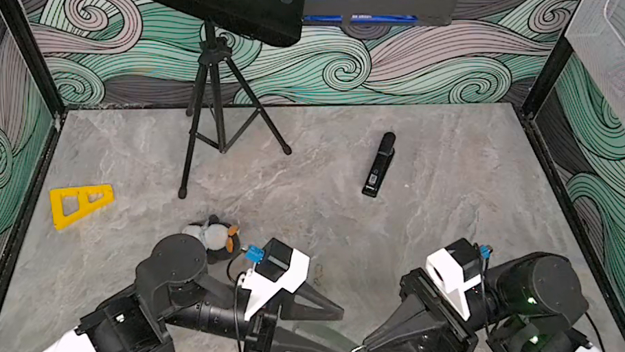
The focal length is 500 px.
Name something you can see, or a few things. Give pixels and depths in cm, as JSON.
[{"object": "yellow plastic triangle frame", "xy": [72, 205], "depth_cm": 103.7}, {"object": "black stapler", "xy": [387, 148], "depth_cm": 108.6}]
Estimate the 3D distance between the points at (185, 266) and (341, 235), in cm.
54.9
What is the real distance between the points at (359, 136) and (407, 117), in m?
0.14
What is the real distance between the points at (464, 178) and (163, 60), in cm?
74.2
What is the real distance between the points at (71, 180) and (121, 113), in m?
0.21
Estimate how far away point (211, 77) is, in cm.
96.7
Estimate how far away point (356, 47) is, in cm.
115.8
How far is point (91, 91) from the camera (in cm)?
124.3
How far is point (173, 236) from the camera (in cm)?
51.8
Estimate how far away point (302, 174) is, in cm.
111.0
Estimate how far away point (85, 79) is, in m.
1.22
